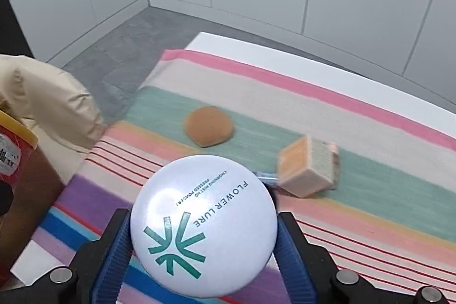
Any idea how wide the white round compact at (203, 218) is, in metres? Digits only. 0.055
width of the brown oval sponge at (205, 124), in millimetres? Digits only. 65
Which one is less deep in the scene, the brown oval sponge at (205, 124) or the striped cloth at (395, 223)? striped cloth
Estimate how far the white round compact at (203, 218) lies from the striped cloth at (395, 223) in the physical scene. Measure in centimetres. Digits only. 33.5
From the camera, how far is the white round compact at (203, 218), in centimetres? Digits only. 10.9
